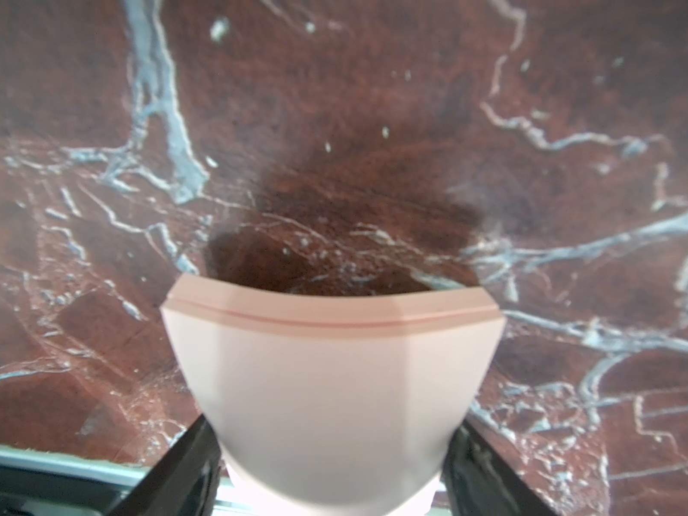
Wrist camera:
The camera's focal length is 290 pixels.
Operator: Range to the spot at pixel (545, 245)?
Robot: Roughly 6.9 cm.
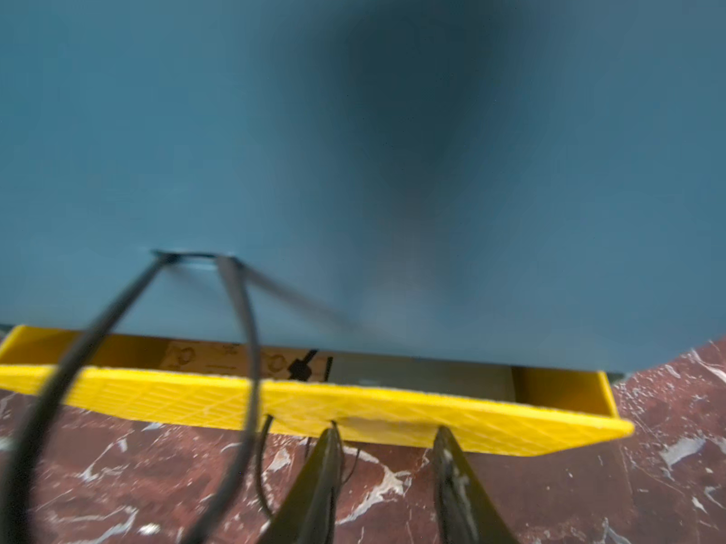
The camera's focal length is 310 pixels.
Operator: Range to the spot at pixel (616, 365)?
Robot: Roughly 7.9 cm.
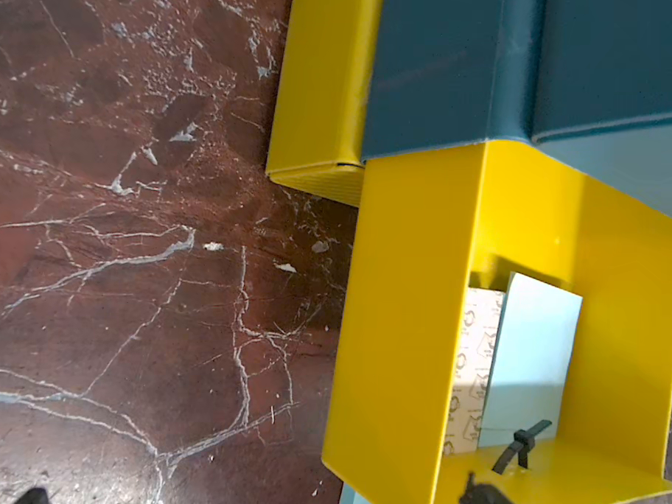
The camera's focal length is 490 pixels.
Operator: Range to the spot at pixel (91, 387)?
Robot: Roughly 22.0 cm.
